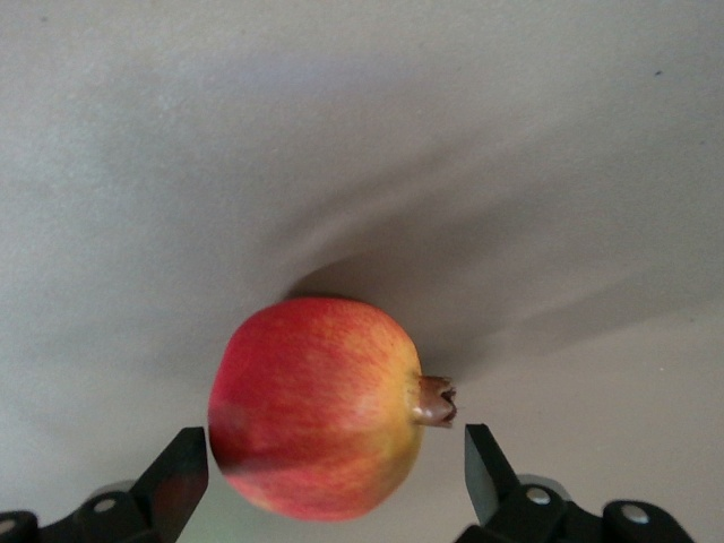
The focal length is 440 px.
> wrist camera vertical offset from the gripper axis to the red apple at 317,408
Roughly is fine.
up 24 mm
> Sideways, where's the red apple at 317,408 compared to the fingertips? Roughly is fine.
left 3 mm
